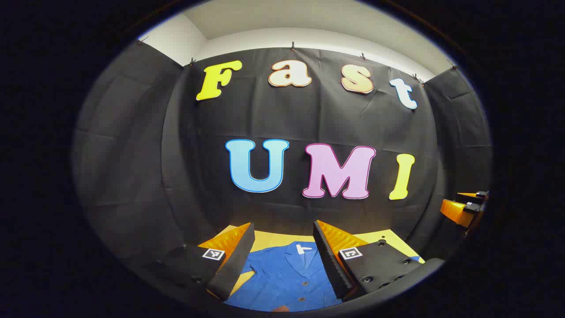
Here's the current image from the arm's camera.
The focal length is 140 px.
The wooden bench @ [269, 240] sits 661 millimetres from the camera.
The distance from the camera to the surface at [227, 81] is 664 millimetres.
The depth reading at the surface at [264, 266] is 433 millimetres.
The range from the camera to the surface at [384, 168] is 624 millimetres.
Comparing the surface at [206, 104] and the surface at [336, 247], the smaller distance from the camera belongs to the surface at [336, 247].
